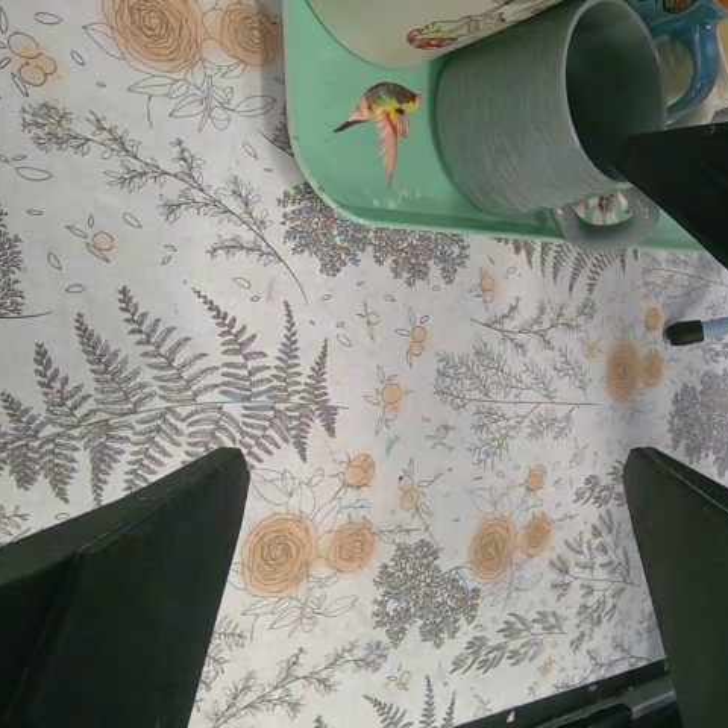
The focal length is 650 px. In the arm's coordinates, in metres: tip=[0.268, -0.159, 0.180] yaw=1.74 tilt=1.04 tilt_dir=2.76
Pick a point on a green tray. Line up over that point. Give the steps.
Green tray: pixel (331, 76)
Going straight down, the gripper lands at: (175, 401)
Error right in the picture ≈ 0.073 m
Error up in the picture ≈ 0.153 m
Picture right, in the arm's axes = (cos(yaw), sin(yaw)) = (cos(1.74), sin(1.74)) = (-0.168, 0.986)
Picture up, in the arm's axes = (-sin(yaw), cos(yaw)) = (-0.986, -0.168)
Move = error right × picture right + error up × picture up = 0.073 × (-0.168, 0.986) + 0.153 × (-0.986, -0.168) = (-0.163, 0.046) m
Target = tip + move = (0.268, -0.159) + (-0.163, 0.046) = (0.105, -0.113) m
Distance to move = √((-0.163)² + 0.046²) = 0.169 m
Lined up before the move (within 0.02 m)? 0.169 ≥ 0.02, so no
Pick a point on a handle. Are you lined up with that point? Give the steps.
Handle: pixel (618, 235)
Going straight down, the gripper lands at: (175, 401)
Error right in the picture ≈ 0.233 m
Error up in the picture ≈ 0.088 m
Picture right, in the arm's axes = (cos(yaw), sin(yaw)) = (cos(1.74), sin(1.74)) = (-0.168, 0.986)
Picture up, in the arm's axes = (-sin(yaw), cos(yaw)) = (-0.986, -0.168)
Move = error right × picture right + error up × picture up = 0.233 × (-0.168, 0.986) + 0.088 × (-0.986, -0.168) = (-0.126, 0.215) m
Target = tip + move = (0.268, -0.159) + (-0.126, 0.215) = (0.142, 0.056) m
Distance to move = √((-0.126)² + 0.215²) = 0.249 m
Lined up (within 0.02 m)? 0.249 ≥ 0.02, so no
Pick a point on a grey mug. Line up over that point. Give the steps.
Grey mug: pixel (551, 90)
Going straight down, the gripper lands at: (175, 401)
Error right in the picture ≈ 0.137 m
Error up in the picture ≈ 0.140 m
Picture right, in the arm's axes = (cos(yaw), sin(yaw)) = (cos(1.74), sin(1.74)) = (-0.168, 0.986)
Picture up, in the arm's axes = (-sin(yaw), cos(yaw)) = (-0.986, -0.168)
Move = error right × picture right + error up × picture up = 0.137 × (-0.168, 0.986) + 0.140 × (-0.986, -0.168) = (-0.161, 0.112) m
Target = tip + move = (0.268, -0.159) + (-0.161, 0.112) = (0.107, -0.047) m
Distance to move = √((-0.161)² + 0.112²) = 0.196 m
Lined up before the move (within 0.02 m)? 0.196 ≥ 0.02, so no
